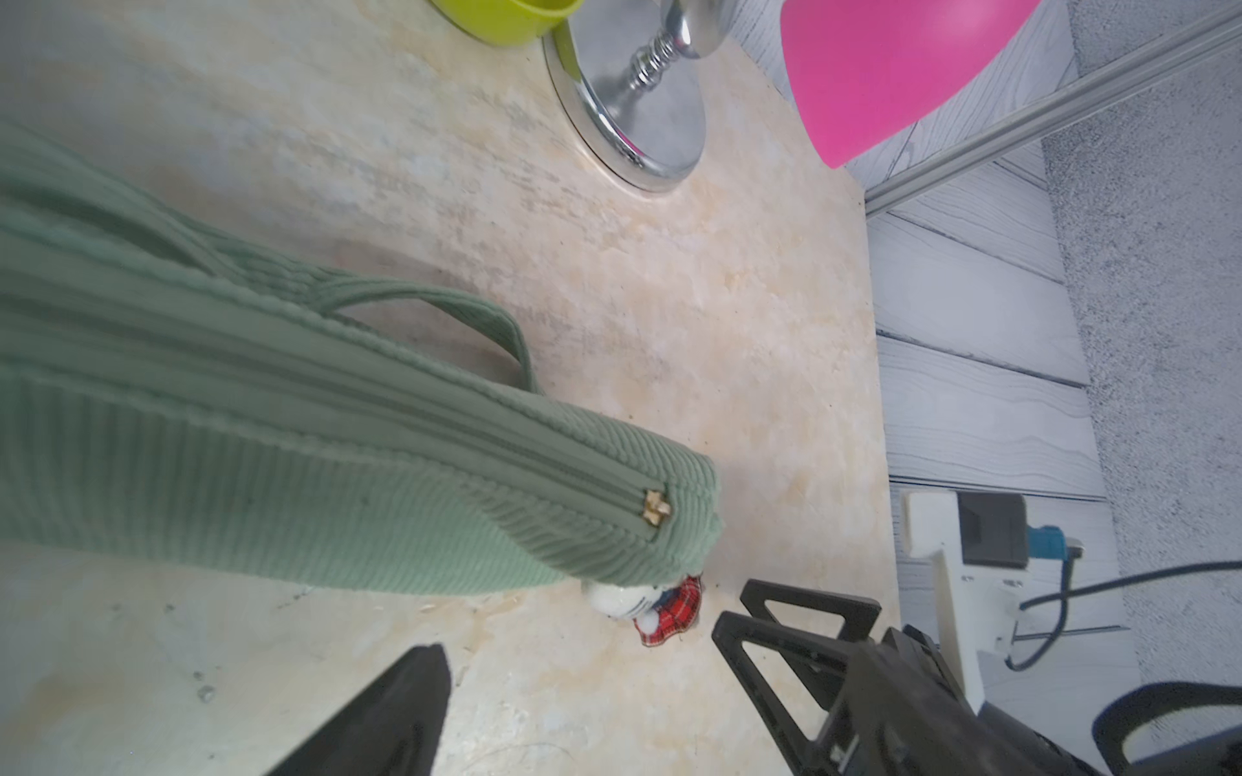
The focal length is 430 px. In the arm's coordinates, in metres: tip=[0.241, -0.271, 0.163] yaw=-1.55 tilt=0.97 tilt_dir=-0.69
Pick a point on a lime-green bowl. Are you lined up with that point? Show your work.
Lime-green bowl: pixel (502, 28)
Where the gripper would land, going straight down: (427, 583)
Gap right in the image ≈ 0.010 m
Gap up in the image ≈ 0.272 m
Image right, in the arm's axes = (cos(yaw), sin(yaw)) = (cos(-1.55), sin(-1.55)) = (0.021, -1.000)
Image up, in the arm's axes = (-sin(yaw), cos(yaw)) = (1.000, 0.021)
Move = gap right * image right + gap up * image up = 0.010 * (0.021, -1.000) + 0.272 * (1.000, 0.021) = (0.272, -0.004) m
Target = tip + move = (0.241, -0.271) + (0.272, -0.004) = (0.513, -0.275) m
Distance to move = sqrt(0.272^2 + (-0.004)^2) = 0.272 m
Lined up (within 0.02 m)? 0.272 >= 0.02, so no
